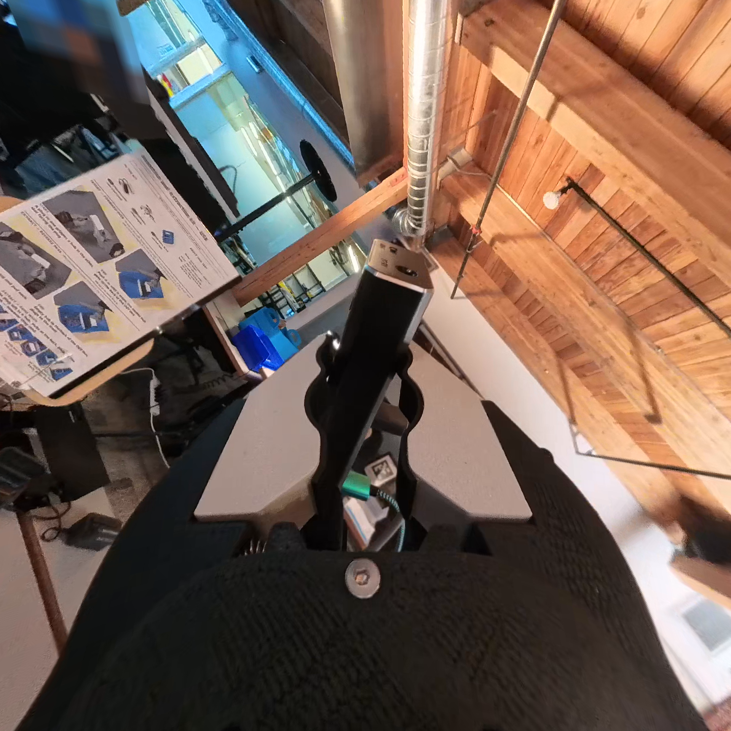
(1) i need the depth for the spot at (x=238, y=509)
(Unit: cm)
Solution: 6.4 cm
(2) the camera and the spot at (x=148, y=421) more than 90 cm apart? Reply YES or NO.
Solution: YES
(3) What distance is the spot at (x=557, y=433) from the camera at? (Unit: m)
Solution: 3.665 m
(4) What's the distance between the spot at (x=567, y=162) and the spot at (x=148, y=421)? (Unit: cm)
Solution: 342.1 cm
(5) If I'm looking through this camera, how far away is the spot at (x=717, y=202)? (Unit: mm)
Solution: 1429 mm
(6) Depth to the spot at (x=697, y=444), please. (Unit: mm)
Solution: 2328 mm
